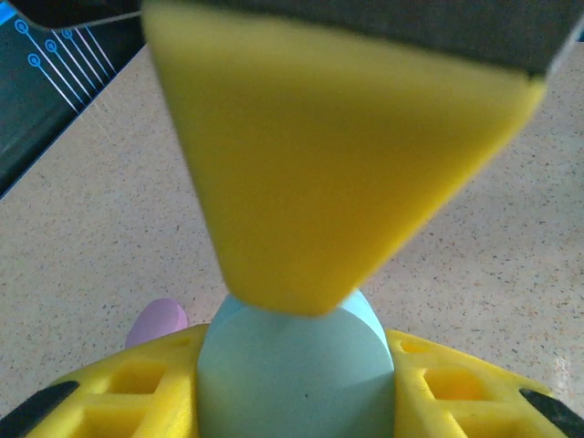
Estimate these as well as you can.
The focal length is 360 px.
[INFO] depth of pixel column 552, row 182: 14 in.
[INFO] camera-to-pixel column 72, row 214 distance: 17 in.
[INFO] pixel column 422, row 330 depth: 12 in.
[INFO] pixel column 471, row 193 z-depth: 14 in.
[INFO] distance from camera to pixel column 487, row 286: 12 in.
